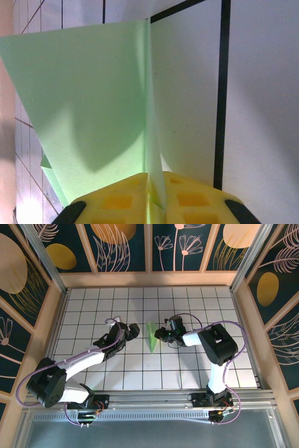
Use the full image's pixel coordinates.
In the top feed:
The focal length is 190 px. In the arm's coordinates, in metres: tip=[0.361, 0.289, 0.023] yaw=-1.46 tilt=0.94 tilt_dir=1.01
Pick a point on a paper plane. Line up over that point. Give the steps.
Paper plane: at (93, 93)
Where the gripper would land: (167, 177)
Offset right in the image ≈ -0.026 m
Offset up in the image ≈ 0.047 m
Image right, in the arm's axes = (cos(yaw), sin(yaw)) = (cos(-1.46), sin(-1.46)) = (0.111, -0.994)
Image up, in the arm's axes = (-sin(yaw), cos(yaw)) = (0.994, 0.111)
Move = offset right × image right + offset up × image up = -0.026 × (0.111, -0.994) + 0.047 × (0.994, 0.111) = (0.044, 0.031) m
Target = tip + move = (0.361, 0.289) + (0.044, 0.031) = (0.405, 0.320) m
Distance to move = √(0.044² + 0.031²) = 0.054 m
Lined up to begin with (within 0.02 m)? 0.054 ≥ 0.02, so no
